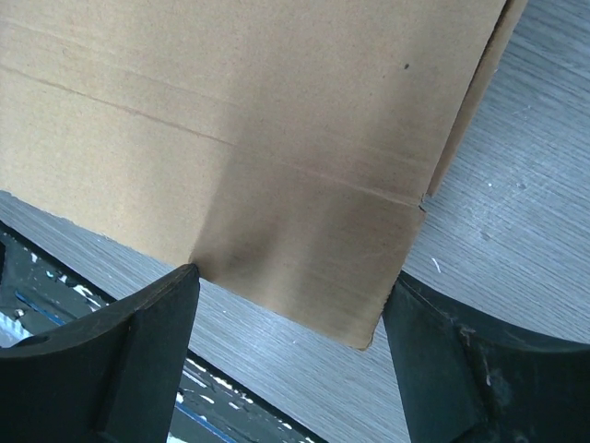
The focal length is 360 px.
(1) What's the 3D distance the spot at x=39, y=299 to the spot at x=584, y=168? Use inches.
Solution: 16.5 inches.
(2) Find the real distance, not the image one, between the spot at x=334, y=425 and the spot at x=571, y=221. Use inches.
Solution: 8.3 inches.
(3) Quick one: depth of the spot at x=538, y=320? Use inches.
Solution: 7.5 inches.
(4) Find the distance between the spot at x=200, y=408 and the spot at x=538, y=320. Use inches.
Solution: 10.7 inches.
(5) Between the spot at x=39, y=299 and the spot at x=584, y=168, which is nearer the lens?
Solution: The spot at x=584, y=168.
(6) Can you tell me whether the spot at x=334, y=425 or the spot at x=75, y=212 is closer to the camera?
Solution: The spot at x=75, y=212.
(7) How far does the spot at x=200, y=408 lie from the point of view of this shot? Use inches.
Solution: 12.6 inches.
